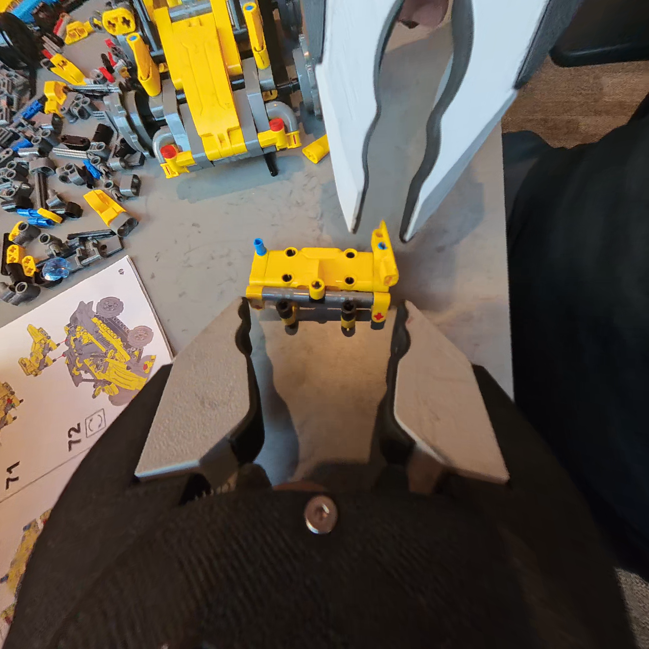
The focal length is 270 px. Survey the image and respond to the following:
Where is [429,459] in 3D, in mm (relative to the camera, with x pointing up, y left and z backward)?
(-31, -24, -63)

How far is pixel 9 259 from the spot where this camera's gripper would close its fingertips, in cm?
21.0

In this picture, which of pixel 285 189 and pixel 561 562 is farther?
pixel 285 189

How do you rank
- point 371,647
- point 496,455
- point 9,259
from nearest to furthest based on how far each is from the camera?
point 371,647
point 496,455
point 9,259

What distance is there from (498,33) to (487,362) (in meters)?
0.13

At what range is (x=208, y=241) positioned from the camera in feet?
0.57

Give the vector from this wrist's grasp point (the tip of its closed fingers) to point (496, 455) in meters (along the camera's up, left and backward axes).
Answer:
(-0.046, -0.040, 0.089)

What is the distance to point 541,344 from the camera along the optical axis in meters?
0.19

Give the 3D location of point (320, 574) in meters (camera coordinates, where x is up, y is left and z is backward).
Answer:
(-0.039, 0.001, -0.043)

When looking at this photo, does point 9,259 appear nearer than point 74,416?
No

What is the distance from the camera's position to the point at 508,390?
0.451 ft

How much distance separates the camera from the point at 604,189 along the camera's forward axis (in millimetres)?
170

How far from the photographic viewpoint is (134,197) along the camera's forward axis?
0.19 m

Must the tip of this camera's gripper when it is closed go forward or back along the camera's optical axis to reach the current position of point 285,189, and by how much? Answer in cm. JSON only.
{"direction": "forward", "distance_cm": 2.7}

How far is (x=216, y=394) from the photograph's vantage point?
3.09 inches

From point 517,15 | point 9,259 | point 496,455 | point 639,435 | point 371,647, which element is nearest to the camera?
point 371,647

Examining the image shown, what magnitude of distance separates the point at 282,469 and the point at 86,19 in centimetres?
40.4

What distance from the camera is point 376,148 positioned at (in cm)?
18.1

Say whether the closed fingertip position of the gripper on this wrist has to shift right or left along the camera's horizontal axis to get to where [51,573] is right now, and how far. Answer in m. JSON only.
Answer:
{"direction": "left", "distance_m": 0.046}

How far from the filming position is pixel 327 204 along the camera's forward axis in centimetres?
17.4

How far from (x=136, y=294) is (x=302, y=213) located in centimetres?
11.5

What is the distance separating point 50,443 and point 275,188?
0.19m

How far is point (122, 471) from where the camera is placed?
0.197 ft

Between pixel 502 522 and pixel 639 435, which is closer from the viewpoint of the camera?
pixel 502 522

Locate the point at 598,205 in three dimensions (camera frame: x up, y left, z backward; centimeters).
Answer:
(7.4, -17.1, -17.0)

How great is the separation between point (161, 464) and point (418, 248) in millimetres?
156

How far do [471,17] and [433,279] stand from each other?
101mm
